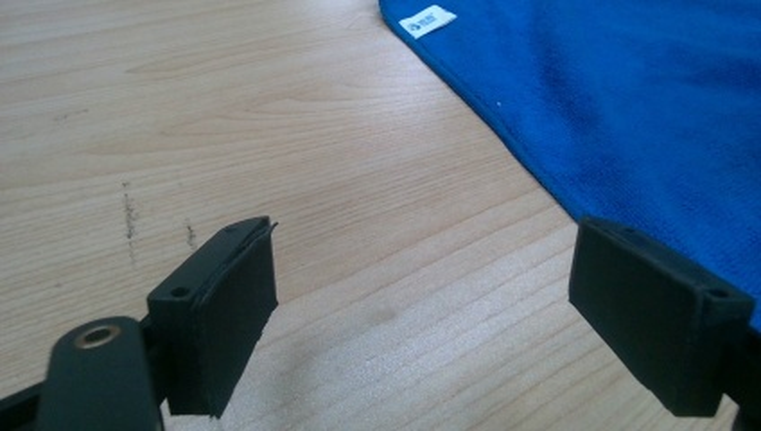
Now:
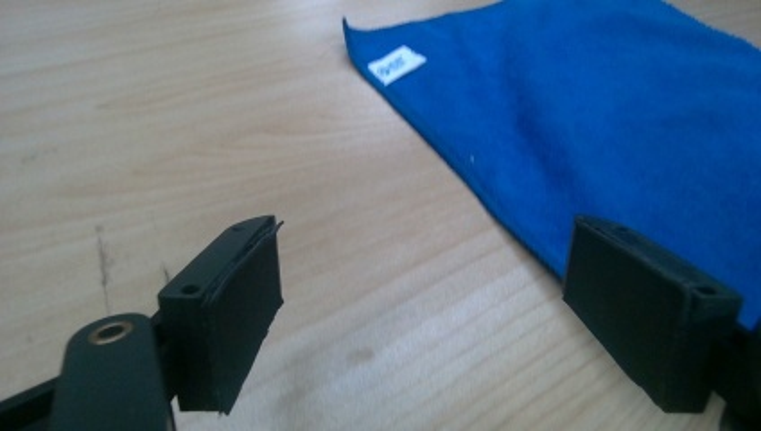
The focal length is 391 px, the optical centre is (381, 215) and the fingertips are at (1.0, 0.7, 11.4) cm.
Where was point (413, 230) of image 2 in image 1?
[439, 195]
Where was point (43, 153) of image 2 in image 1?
[75, 113]
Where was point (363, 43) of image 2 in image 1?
[395, 3]
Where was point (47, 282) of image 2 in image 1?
[75, 233]
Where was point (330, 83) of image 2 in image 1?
[358, 53]
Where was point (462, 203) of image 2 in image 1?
[491, 171]
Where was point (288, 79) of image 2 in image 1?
[315, 48]
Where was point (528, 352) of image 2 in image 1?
[559, 319]
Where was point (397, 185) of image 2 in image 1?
[424, 152]
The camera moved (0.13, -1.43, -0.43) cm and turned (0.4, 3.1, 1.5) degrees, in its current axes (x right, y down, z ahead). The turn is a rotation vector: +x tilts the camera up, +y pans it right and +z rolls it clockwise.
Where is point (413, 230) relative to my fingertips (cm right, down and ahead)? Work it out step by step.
In image 1: (439, 195)
Lens distortion: small
Corrected for the turn = (439, 195) rotated by (-0.4, -3.1, -1.5) degrees = (417, 197)
Shift in y = 197 - 230 = -33 px
Pixels from centre = 197 - 215 = -18 px
Depth = (focal length * move down - pixels from centre * move ahead) / shift = (391 * (-1.43) - (-18) * (-0.43)) / (-33) = (-559.13 - 7.74) / (-33) = -566.87 / (-33) = 17.2 cm
Right of the camera = (x - centre x) * depth / focal length = (413 - 381) * 17.2 / 391 = 1.4 cm
Down from the camera = (y - centre y) * depth / focal length = (230 - 215) * 17.2 / 391 = 0.7 cm
From the fingertips = (right, down, depth) - fingertips = (1.4, 0.7, 17.2) - (1.0, 0.7, 11.4) = (0.4, 0.0, 5.8) cm
Would the fingertips close on that exact spot? no
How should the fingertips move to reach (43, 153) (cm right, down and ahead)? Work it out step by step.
In image 1: (75, 113)
Lens distortion: small
Corrected for the turn = (75, 113) rotated by (-0.4, -3.1, -1.5) degrees = (37, 120)
Shift in y = 120 - 153 = -33 px
Pixels from centre = 120 - 215 = -95 px
Depth = (focal length * move down - pixels from centre * move ahead) / shift = (391 * (-1.43) - (-95) * (-0.43)) / (-33) = (-559.13 - 40.85) / (-33) = -599.98 / (-33) = 18.2 cm
Right of the camera ~ -15.9 cm
Down from the camera ~ -2.9 cm
From the fingertips = (right, down, depth) - fingertips = (-15.9, -2.9, 18.2) - (1.0, 0.7, 11.4) = (-16.9, -3.6, 6.8) cm
Would the fingertips close on that exact spot? no
